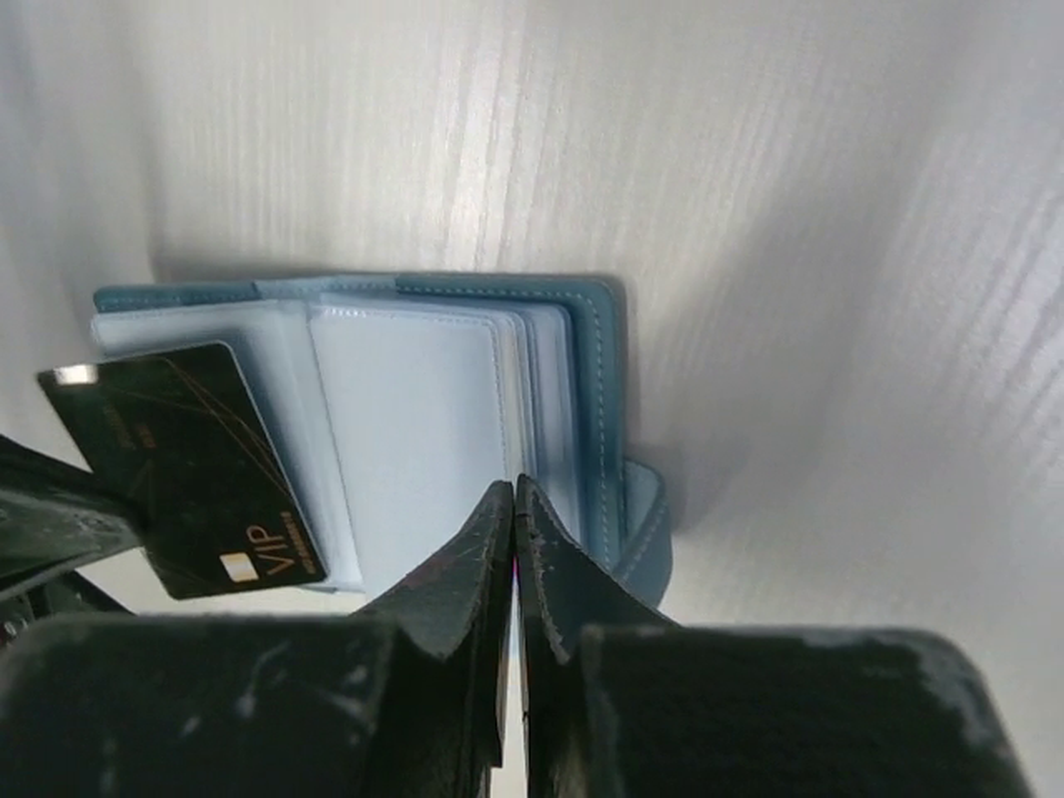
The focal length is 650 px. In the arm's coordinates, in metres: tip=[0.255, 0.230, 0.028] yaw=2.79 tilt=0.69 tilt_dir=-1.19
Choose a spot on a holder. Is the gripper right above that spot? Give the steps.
Holder: pixel (586, 383)
Spot straight below the gripper: (547, 465)
Offset right in the picture ≈ 0.012 m
Offset up in the picture ≈ 0.026 m
Picture right, in the arm's axes = (cos(yaw), sin(yaw)) = (cos(2.79), sin(2.79)) = (-0.939, 0.344)
Picture up, in the arm's axes = (-sin(yaw), cos(yaw)) = (-0.344, -0.939)
Move = offset right × picture right + offset up × picture up = 0.012 × (-0.939, 0.344) + 0.026 × (-0.344, -0.939) = (-0.020, -0.020) m
Goal = tip + move = (0.255, 0.230) + (-0.020, -0.020) = (0.235, 0.210) m
Distance to move = √((-0.020)² + (-0.020)²) = 0.028 m
Lined up (within 0.02 m)? 0.028 ≥ 0.02, so no
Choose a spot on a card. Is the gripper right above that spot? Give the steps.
Card: pixel (182, 466)
Spot straight below the gripper: (547, 465)
Offset right in the picture ≈ -0.102 m
Offset up in the picture ≈ -0.012 m
Picture right, in the arm's axes = (cos(yaw), sin(yaw)) = (cos(2.79), sin(2.79)) = (-0.939, 0.344)
Picture up, in the arm's axes = (-sin(yaw), cos(yaw)) = (-0.344, -0.939)
Move = offset right × picture right + offset up × picture up = -0.102 × (-0.939, 0.344) + (-0.012) × (-0.344, -0.939) = (0.100, -0.024) m
Goal = tip + move = (0.255, 0.230) + (0.100, -0.024) = (0.355, 0.206) m
Distance to move = √(0.100² + (-0.024)²) = 0.103 m
Lined up (within 0.02 m)? 0.103 ≥ 0.02, so no
